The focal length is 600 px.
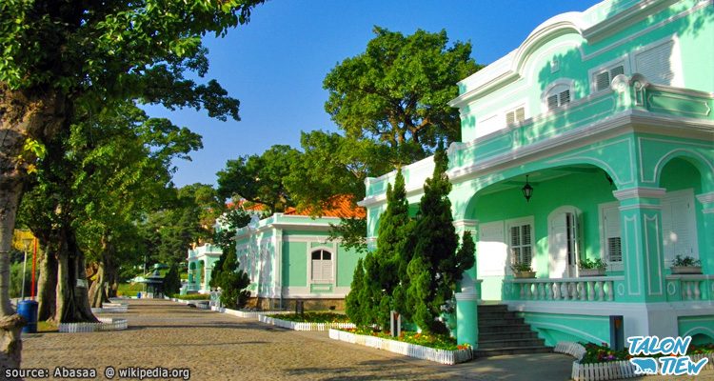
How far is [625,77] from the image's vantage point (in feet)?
35.9

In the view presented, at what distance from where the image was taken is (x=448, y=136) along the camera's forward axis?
862 inches

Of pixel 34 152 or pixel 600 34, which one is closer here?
pixel 34 152

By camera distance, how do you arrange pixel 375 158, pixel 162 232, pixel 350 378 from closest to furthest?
pixel 350 378, pixel 375 158, pixel 162 232

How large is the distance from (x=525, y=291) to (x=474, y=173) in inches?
121

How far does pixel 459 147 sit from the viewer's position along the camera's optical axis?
624 inches

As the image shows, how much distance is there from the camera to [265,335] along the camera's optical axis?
57.4 feet

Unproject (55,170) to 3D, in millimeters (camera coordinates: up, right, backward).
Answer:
(600, -8827, -17688)

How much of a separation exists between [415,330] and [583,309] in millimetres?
4735

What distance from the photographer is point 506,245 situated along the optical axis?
55.6ft

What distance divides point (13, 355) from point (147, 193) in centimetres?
1673

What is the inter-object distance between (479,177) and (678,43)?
16.8 ft

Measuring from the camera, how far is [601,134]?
11273 millimetres

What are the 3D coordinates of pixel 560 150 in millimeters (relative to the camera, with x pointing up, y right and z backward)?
(828, 4161, -12359)

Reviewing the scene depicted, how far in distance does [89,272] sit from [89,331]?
809 inches

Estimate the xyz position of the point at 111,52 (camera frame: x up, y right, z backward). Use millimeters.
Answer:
(1550, -2763, -6805)

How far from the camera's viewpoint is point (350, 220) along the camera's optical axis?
22031mm

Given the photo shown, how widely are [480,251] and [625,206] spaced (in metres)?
7.51

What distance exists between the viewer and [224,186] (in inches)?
1394

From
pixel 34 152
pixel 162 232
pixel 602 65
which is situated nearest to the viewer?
pixel 34 152

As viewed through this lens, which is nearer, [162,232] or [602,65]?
[602,65]

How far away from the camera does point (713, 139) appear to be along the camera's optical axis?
11.4 m

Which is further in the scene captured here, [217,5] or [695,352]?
[695,352]
